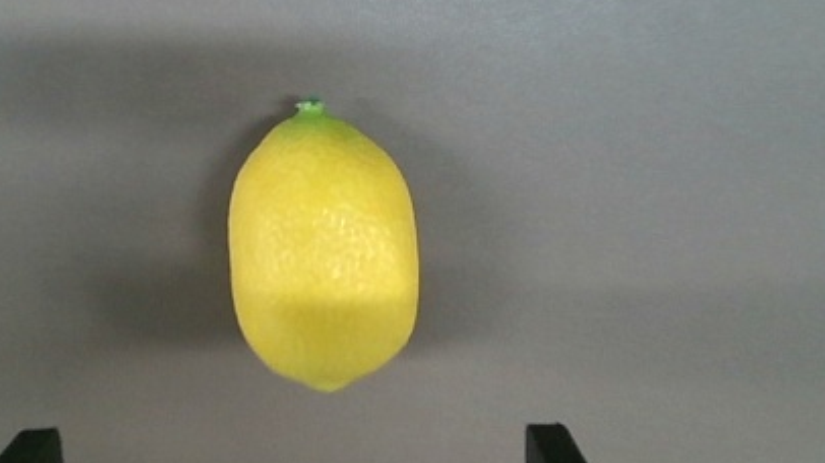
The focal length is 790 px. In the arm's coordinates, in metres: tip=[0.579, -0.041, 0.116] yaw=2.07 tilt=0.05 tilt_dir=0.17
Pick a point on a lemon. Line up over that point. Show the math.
Lemon: at (324, 218)
Spot straight below the gripper: (311, 325)
Offset right in the picture ~ 0.004 m
Offset up in the picture ~ 0.031 m
Picture right, in the arm's axes = (cos(yaw), sin(yaw)) = (cos(2.07), sin(2.07)) = (-0.479, 0.878)
Picture up, in the arm's axes = (-sin(yaw), cos(yaw)) = (-0.878, -0.479)
Move = offset right * picture right + offset up * picture up = 0.004 * (-0.479, 0.878) + 0.031 * (-0.878, -0.479) = (-0.029, -0.011) m
Target = tip + move = (0.579, -0.041) + (-0.029, -0.011) = (0.550, -0.052) m
Distance to move = sqrt((-0.029)**2 + (-0.011)**2) = 0.031 m
Already lined up (within 0.02 m)? 0.031 >= 0.02, so no
